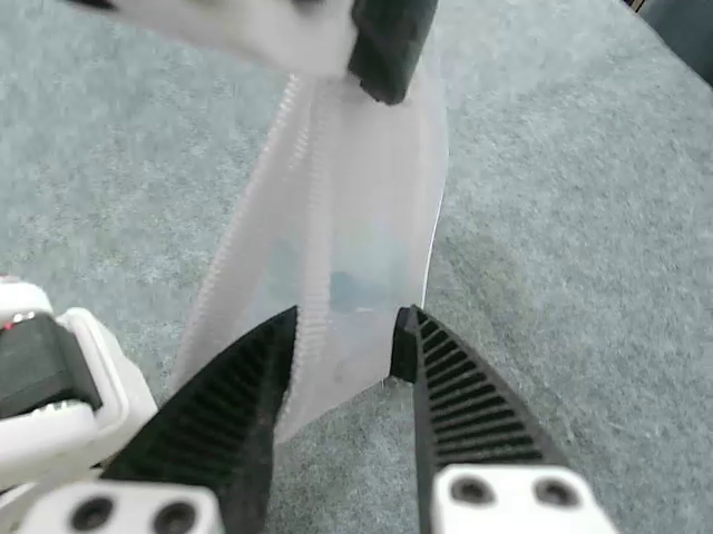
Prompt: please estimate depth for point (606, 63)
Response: about 0.369 m

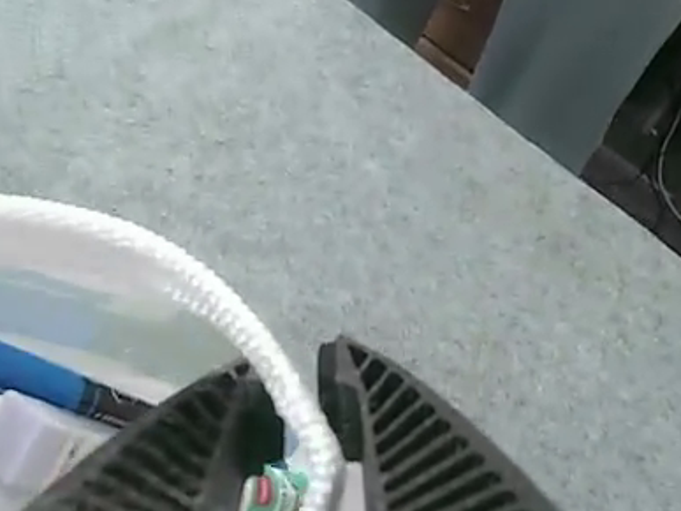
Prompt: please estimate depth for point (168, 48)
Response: about 0.510 m

